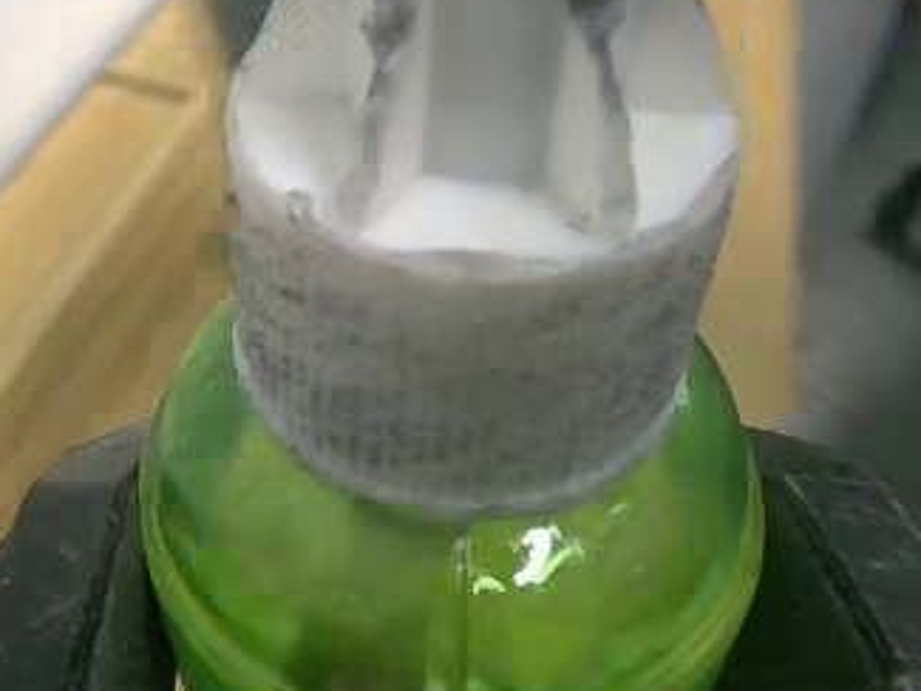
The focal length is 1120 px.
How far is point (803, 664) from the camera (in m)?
0.068
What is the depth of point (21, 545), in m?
0.071
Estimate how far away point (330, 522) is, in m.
0.063
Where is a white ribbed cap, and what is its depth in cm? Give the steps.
Pixel: (486, 134)
Endpoints: (230, 103), (729, 103)
Apparent span = 729 - 230 = 499 px
Physical span ≈ 2.4 cm
Depth = focal length * physical span / apparent span = 1120 * 2.4 / 499 = 5.4 cm
